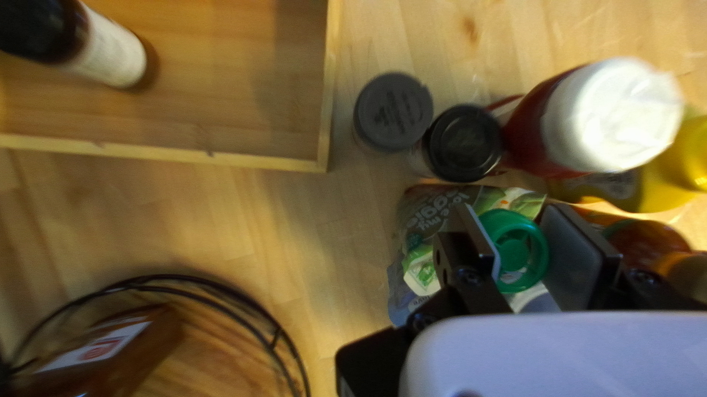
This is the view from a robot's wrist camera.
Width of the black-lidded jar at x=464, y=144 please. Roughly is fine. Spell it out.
two inches
